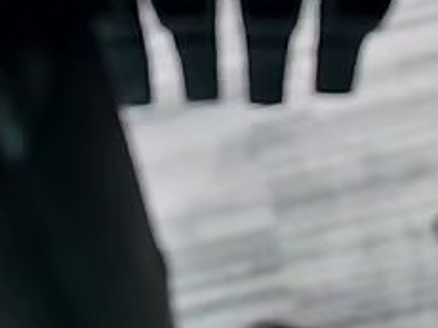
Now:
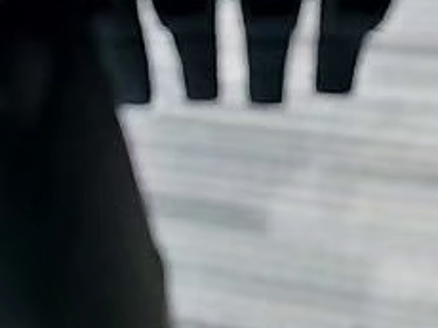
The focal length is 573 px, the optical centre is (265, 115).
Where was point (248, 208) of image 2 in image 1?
hidden
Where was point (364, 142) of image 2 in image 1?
hidden
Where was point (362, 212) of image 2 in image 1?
hidden
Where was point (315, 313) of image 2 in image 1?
out of view
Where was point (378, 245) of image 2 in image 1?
hidden
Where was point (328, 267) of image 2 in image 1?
hidden
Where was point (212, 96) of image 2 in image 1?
on the gripper
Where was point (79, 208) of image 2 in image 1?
on the gripper
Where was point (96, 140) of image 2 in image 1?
on the gripper
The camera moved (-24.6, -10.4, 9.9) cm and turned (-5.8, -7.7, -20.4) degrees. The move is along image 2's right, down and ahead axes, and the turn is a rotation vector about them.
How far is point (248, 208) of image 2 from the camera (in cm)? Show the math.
Match in image 1: hidden, so can't triangulate
Estimated depth ≈ 69.6 cm
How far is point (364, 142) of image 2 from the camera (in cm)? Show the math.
Match in image 1: hidden, so can't triangulate
Estimated depth ≈ 69.7 cm
